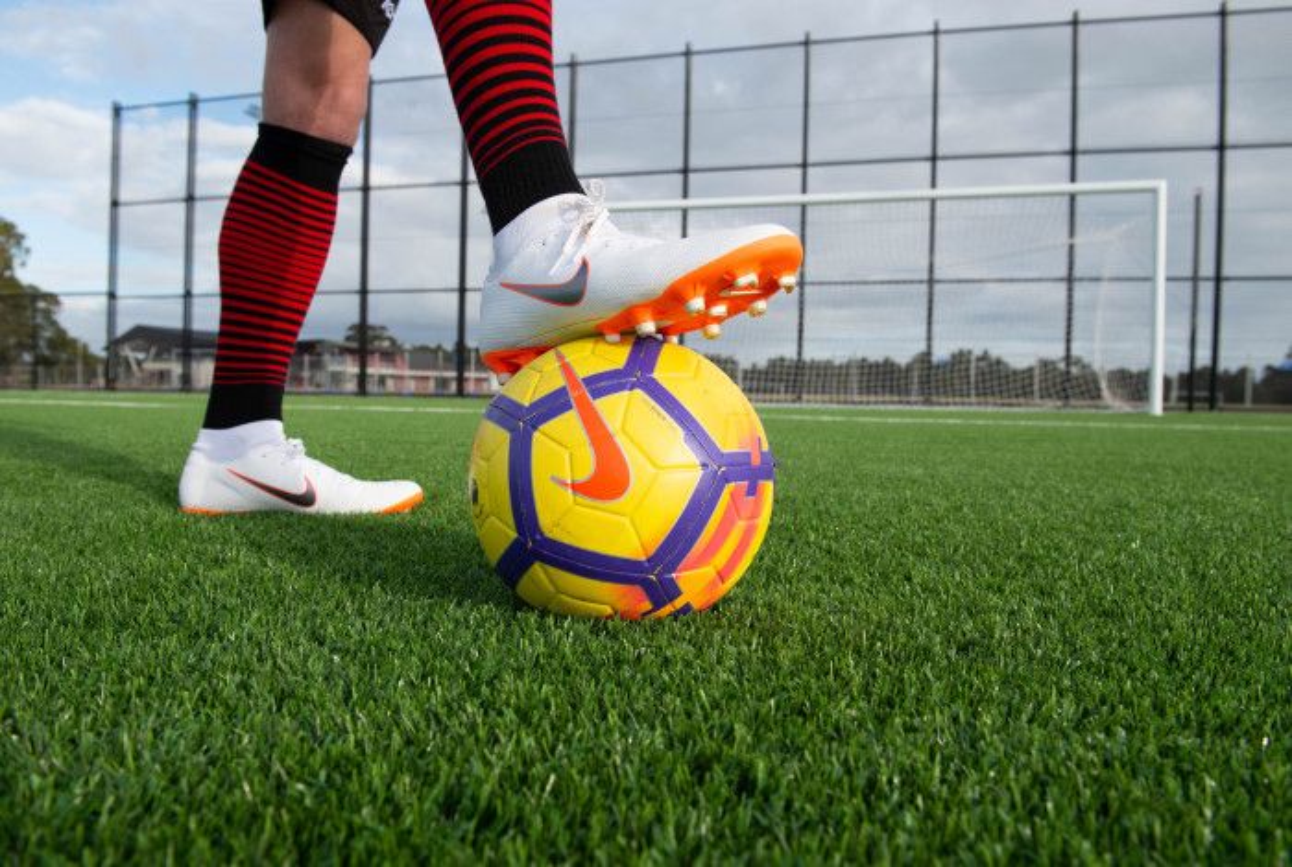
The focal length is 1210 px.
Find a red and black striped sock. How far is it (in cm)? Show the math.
Pixel: (270, 268)
Opposite edges: (237, 423), (299, 135)
Size in pixels = √((299 - 237)² + (423 - 135)²) = 295 px
Physical size ≈ 31.9 cm
Depth = focal length × physical size / size in pixels = 1210 × 31.9 / 295 = 130.8 cm
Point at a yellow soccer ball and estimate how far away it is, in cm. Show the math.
Pixel: (622, 482)
Opposite edges: (471, 478), (770, 482)
Size in pixels = √((770 - 471)² + (482 - 478)²) = 299 px
Physical size ≈ 21.7 cm
Depth = focal length × physical size / size in pixels = 1210 × 21.7 / 299 = 87.8 cm
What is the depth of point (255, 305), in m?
1.311
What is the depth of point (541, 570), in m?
0.872
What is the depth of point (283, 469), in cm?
130.5
